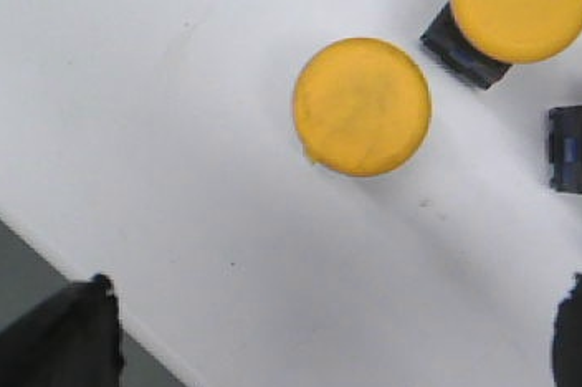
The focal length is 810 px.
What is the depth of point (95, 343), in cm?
11.2
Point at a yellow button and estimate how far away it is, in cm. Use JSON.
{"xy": [362, 100], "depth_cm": 21.9}
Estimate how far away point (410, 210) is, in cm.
29.1
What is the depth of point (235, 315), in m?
0.292
